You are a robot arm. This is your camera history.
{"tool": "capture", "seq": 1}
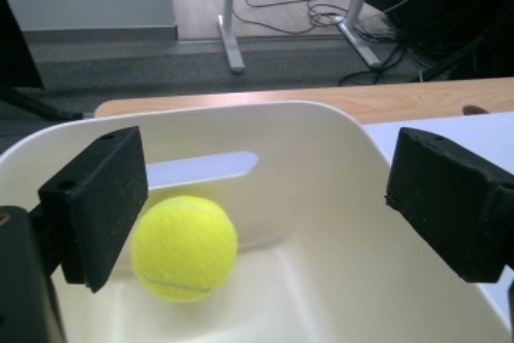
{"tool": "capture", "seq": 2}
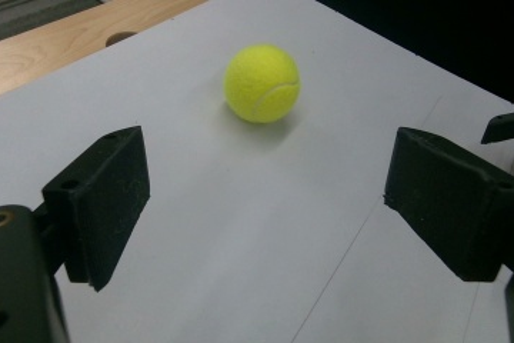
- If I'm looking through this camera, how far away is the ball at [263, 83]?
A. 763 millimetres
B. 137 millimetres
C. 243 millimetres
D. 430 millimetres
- C
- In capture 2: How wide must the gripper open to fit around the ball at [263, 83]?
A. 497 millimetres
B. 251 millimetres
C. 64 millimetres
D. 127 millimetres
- C
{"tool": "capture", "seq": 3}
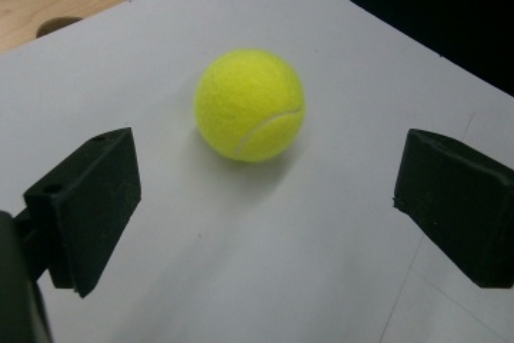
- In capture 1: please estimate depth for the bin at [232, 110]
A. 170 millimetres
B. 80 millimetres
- A
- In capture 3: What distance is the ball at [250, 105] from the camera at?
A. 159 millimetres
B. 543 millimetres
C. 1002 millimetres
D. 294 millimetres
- A
